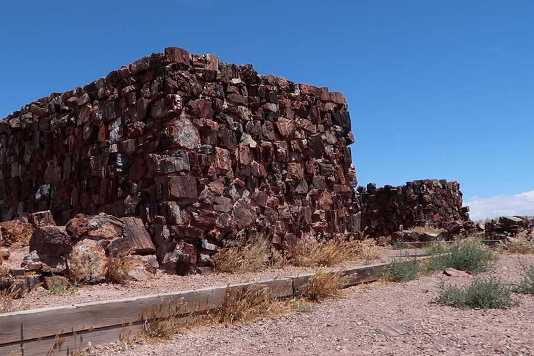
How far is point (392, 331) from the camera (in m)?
4.973
